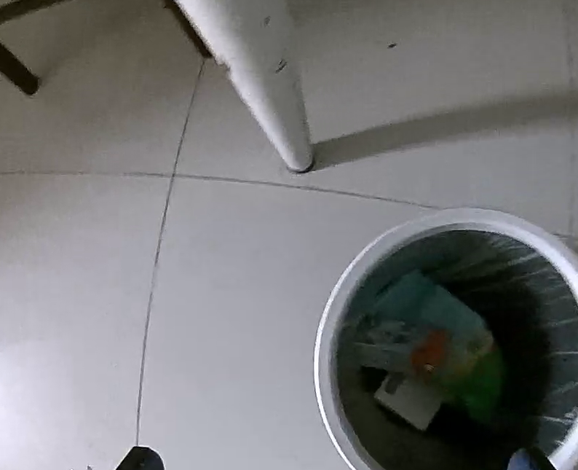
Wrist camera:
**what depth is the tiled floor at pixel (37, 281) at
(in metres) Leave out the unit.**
0.656

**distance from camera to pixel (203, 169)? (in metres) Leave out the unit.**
0.641

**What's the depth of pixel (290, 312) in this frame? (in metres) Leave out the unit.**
0.586

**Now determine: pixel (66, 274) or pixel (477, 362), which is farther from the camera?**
pixel (66, 274)

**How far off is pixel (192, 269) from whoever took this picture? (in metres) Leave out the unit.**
0.617

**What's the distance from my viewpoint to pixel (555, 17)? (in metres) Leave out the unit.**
0.613

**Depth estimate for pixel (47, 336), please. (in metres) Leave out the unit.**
0.637

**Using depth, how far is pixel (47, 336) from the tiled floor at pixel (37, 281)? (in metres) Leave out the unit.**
0.092

